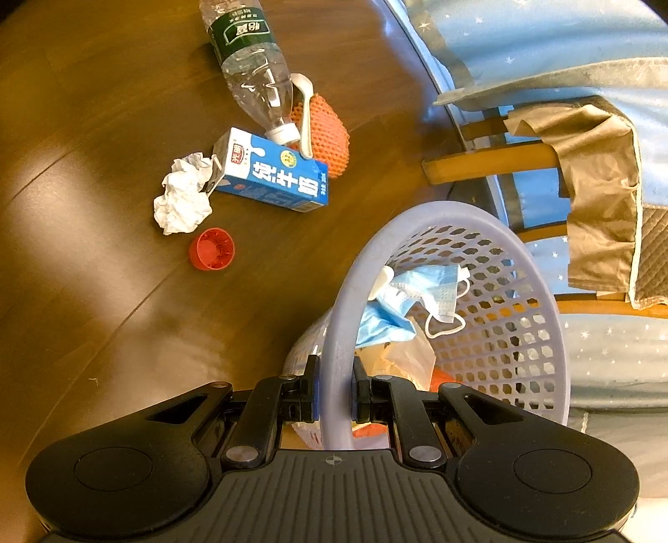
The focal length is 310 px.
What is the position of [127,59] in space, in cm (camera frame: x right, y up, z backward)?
(-19.0, 21.9, -18.4)

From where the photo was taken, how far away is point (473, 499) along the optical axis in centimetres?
4.0

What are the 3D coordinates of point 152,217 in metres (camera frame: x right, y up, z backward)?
(-0.145, 0.061, -0.221)

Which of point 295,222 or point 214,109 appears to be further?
point 295,222

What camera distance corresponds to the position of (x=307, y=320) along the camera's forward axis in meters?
0.34

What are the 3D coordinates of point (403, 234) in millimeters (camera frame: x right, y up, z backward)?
(36, 28, -149)

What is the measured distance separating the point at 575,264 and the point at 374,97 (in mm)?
475

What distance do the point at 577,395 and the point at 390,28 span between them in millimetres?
1445

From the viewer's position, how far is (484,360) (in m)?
0.26

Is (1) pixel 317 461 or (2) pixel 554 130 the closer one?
(1) pixel 317 461

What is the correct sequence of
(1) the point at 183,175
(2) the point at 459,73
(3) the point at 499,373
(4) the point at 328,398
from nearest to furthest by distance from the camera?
(4) the point at 328,398
(1) the point at 183,175
(3) the point at 499,373
(2) the point at 459,73

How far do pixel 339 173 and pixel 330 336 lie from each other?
11.28 inches

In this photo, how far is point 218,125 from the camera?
26.2 cm

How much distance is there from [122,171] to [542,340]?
37.1cm

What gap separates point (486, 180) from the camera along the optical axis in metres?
0.86

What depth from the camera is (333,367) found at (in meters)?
0.12

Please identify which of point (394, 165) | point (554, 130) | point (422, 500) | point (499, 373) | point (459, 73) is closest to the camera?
point (422, 500)

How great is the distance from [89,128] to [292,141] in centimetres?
19.6

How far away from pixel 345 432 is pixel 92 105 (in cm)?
30.2

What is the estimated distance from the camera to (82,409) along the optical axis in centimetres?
17.2

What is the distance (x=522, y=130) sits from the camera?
0.36 m

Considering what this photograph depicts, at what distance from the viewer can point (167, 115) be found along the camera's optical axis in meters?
0.22

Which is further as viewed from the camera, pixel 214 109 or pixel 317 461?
pixel 214 109
